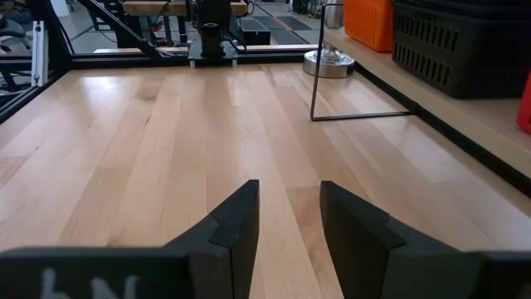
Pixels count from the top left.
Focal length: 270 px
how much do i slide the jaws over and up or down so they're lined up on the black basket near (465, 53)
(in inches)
4.9 in right and 2.1 in up, then it's aligned.
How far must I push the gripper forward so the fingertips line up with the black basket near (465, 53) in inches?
Still 3.7 in.
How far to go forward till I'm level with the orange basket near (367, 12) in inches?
9.9 in or so.
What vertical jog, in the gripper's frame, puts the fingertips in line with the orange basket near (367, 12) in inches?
That's 3.8 in up, gripper frame.
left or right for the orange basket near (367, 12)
Right, as far as I can tell.
